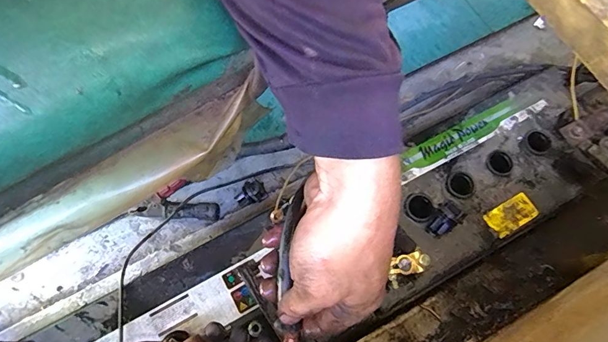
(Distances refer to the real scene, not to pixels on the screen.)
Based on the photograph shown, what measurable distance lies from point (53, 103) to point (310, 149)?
0.465 feet

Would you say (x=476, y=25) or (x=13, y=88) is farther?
(x=476, y=25)

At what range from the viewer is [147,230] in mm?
513

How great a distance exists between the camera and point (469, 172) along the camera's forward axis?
506mm

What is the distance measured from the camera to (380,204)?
22.6cm

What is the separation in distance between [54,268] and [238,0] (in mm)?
436

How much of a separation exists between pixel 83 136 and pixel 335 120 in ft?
0.479

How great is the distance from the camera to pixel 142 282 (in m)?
0.427

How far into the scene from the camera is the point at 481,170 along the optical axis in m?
0.509

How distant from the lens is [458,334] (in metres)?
0.491

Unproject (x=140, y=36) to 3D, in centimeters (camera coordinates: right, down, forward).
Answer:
(-9.2, -7.5, 22.6)

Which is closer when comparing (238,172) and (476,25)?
(238,172)

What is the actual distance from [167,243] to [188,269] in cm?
8.8

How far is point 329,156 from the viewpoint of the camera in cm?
23.2

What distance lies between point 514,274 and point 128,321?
473 millimetres

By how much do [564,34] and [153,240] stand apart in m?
0.503

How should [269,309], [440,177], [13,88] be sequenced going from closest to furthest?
[13,88] → [269,309] → [440,177]

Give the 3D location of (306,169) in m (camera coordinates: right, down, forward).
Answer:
(0.003, -0.002, 0.563)

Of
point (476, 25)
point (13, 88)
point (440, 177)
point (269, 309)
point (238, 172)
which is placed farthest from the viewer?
point (476, 25)

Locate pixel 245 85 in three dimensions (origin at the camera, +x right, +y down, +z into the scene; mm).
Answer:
(-39, -57, 274)

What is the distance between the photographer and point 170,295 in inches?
16.73

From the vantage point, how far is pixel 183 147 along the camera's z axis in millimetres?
275

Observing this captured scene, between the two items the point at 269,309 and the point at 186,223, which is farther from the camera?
the point at 186,223
